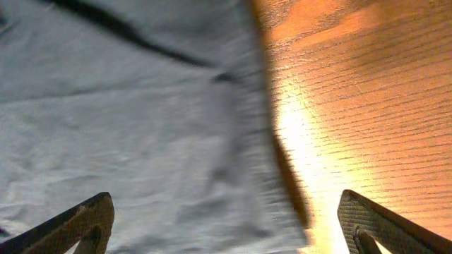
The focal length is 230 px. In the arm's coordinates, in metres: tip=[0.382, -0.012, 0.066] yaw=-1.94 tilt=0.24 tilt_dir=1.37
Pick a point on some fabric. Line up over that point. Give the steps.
Fabric: pixel (135, 122)
Where the gripper would land: (250, 126)
Gap right in the picture ~ -0.094 m
Gap up in the picture ~ -0.010 m
Picture right, in the arm's axes = (cos(yaw), sin(yaw)) = (cos(-1.94), sin(-1.94)) = (-0.361, -0.933)
Picture up, in the arm's axes = (-sin(yaw), cos(yaw)) = (0.933, -0.361)
Move = gap right * picture right + gap up * picture up = -0.094 * (-0.361, -0.933) + (-0.010) * (0.933, -0.361) = (0.025, 0.091) m
Target = tip + move = (0.382, -0.012) + (0.025, 0.091) = (0.407, 0.079) m
Distance to move = sqrt(0.025**2 + 0.091**2) = 0.094 m
Already lined up (within 0.02 m)? 0.094 >= 0.02, so no
